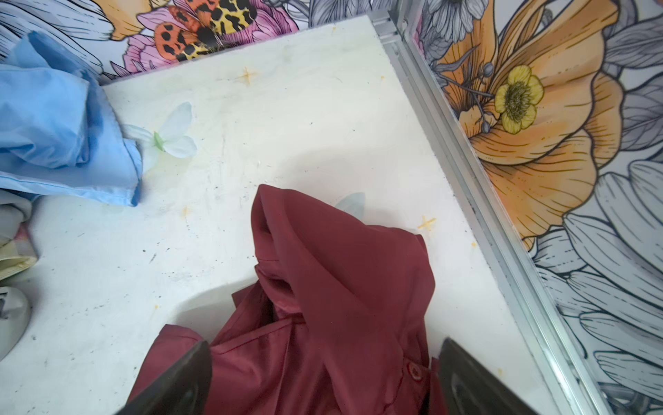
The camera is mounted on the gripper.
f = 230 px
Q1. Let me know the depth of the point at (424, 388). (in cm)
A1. ~17.3 centimetres

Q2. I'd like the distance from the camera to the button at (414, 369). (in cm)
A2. ~17.5 centimetres

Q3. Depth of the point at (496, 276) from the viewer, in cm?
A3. ~24.7 centimetres

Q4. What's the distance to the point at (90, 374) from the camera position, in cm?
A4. ~23.1 centimetres

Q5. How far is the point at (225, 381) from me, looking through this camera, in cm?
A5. ~18.6 centimetres

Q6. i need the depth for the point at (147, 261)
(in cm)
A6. ~26.1 centimetres

